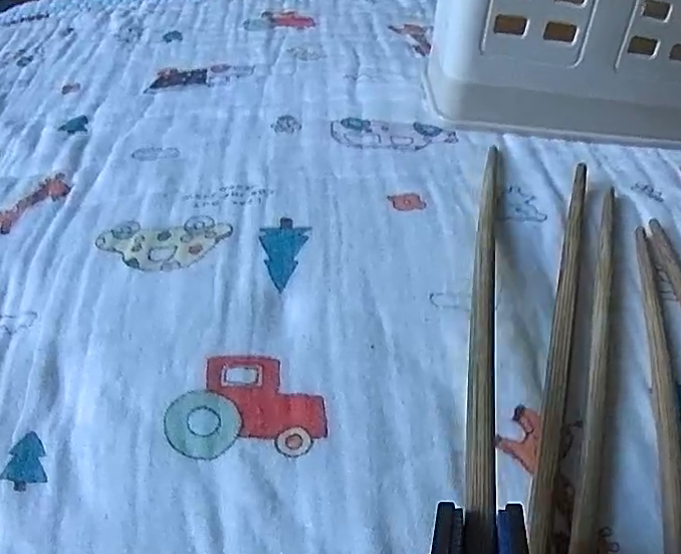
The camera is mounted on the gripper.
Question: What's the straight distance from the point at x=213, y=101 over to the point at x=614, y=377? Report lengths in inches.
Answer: 9 in.

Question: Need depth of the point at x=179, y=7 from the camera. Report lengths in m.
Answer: 0.40 m.

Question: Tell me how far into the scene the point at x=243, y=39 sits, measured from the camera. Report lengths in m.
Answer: 0.35 m.

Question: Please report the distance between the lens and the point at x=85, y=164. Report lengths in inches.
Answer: 10 in.

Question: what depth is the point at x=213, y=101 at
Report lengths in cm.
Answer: 30 cm.

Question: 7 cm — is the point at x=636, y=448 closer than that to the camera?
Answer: No.

